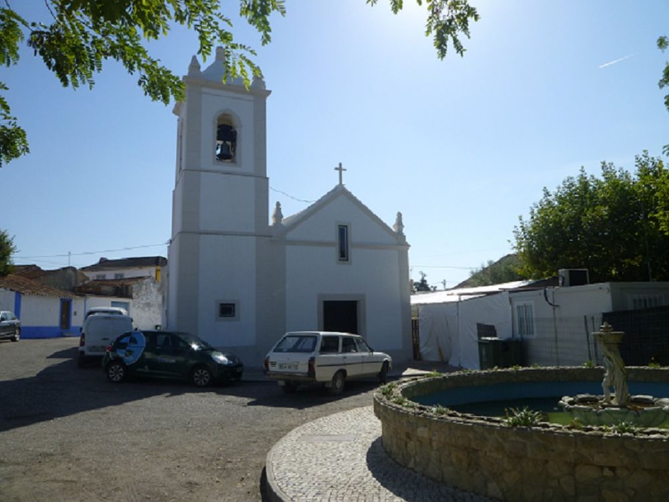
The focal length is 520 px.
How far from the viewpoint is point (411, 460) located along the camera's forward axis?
231 inches

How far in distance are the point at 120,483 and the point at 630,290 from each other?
1198 centimetres

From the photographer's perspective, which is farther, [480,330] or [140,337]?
[480,330]

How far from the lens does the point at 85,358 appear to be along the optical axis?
17.5 meters

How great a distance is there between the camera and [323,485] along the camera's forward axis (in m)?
5.45

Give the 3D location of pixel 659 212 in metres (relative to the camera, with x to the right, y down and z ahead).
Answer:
(10.70, -1.27, 17.19)

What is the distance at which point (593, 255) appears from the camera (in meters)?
21.9

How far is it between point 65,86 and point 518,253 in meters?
23.8

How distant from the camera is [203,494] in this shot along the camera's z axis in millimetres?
5707

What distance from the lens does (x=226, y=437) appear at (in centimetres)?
833

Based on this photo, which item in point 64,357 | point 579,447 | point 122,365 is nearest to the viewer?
point 579,447

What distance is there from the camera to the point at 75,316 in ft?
131

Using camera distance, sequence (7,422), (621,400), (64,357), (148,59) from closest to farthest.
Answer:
(148,59) < (621,400) < (7,422) < (64,357)

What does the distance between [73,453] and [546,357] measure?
1189 centimetres

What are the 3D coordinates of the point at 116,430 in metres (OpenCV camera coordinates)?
(-3.65, 3.00, 8.73)

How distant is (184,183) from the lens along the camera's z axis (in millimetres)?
18344

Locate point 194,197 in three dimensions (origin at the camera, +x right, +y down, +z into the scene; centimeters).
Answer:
(-494, -188, 1841)

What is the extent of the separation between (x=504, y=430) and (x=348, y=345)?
894 centimetres

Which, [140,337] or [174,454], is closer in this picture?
[174,454]

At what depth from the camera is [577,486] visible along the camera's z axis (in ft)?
14.8

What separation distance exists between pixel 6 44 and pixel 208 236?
13.4 metres

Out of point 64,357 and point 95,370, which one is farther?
point 64,357

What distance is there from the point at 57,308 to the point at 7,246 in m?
5.98
